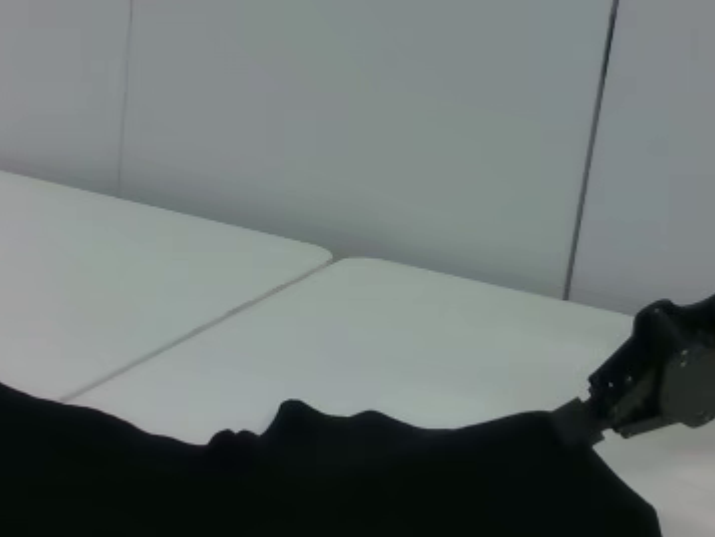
Input: The point at (31, 429) is less than 10 inches from camera, true?
Output: No
Input: What is the distance between the camera and the shirt at pixel (47, 529) (inches)?
Output: 18.4 inches
Input: Which is closer: the point at (513, 351), the point at (3, 189)?
Output: The point at (513, 351)
Input: What's the distance between the point at (247, 437) and the shirt at pixel (47, 529) (inches)?
Output: 4.5 inches
